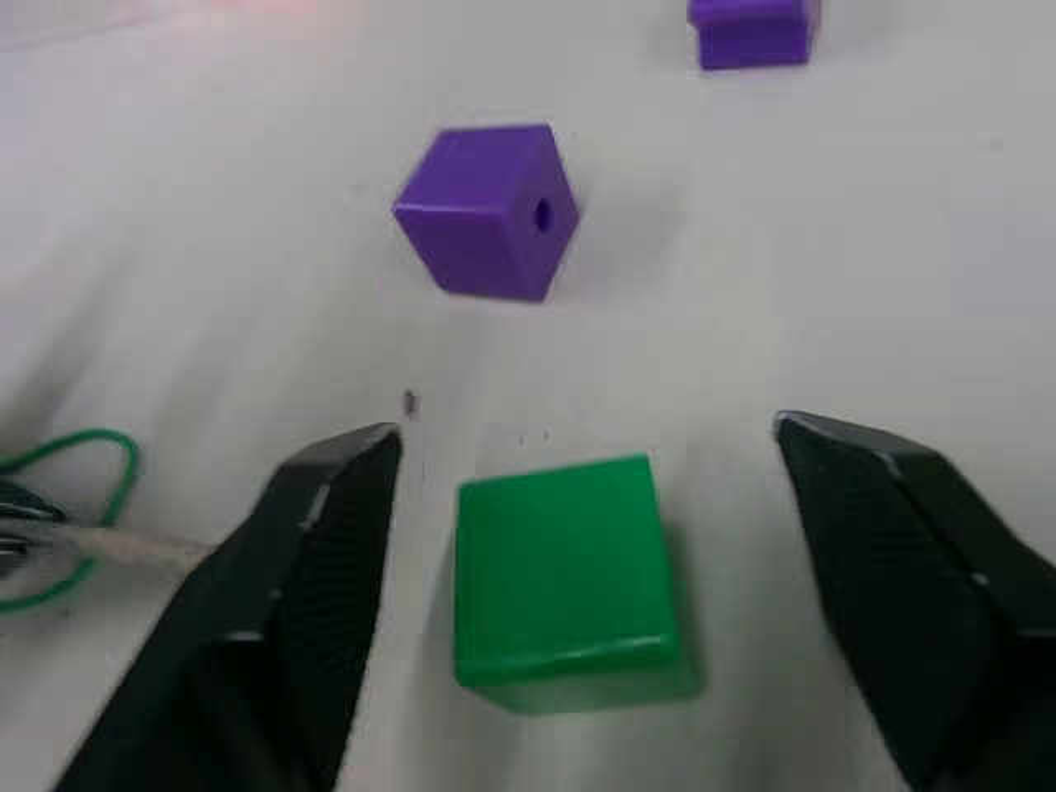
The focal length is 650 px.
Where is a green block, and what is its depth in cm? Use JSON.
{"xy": [565, 570], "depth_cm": 9.0}
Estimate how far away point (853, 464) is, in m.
0.080
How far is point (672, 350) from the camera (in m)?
0.138
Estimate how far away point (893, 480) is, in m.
0.071
